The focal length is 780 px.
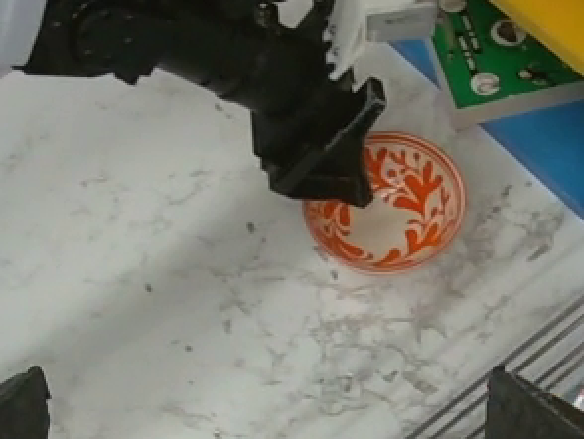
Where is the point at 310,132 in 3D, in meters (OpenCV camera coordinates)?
(0.012, -0.055, 0.499)

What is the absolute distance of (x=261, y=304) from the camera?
1.936ft

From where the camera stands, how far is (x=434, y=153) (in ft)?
1.884

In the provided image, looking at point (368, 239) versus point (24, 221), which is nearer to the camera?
point (368, 239)

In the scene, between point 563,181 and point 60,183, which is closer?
point 563,181

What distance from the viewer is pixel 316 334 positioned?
0.572 meters

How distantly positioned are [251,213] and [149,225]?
8.4cm

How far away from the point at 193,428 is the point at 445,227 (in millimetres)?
232

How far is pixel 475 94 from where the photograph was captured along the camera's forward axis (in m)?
0.622

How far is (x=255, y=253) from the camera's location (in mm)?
613

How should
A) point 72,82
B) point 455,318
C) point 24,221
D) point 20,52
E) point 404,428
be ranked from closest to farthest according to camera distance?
point 20,52 → point 404,428 → point 455,318 → point 24,221 → point 72,82

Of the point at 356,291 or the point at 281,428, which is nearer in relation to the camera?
the point at 281,428

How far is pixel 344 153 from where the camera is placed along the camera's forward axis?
514 millimetres

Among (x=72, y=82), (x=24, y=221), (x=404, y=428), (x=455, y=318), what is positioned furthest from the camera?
(x=72, y=82)

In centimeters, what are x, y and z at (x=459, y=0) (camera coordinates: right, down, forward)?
(14.1, -18.3, 67.2)

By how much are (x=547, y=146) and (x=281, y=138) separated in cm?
23.5

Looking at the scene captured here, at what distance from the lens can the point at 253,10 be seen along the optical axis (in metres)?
0.444

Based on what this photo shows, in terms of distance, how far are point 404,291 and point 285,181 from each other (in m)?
0.135

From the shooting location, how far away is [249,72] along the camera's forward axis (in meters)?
0.461

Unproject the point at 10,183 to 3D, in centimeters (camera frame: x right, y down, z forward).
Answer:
(-24.6, -3.1, 67.8)

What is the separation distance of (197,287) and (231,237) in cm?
4.9

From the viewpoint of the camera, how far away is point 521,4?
1.700ft

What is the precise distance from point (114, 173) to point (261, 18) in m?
0.267
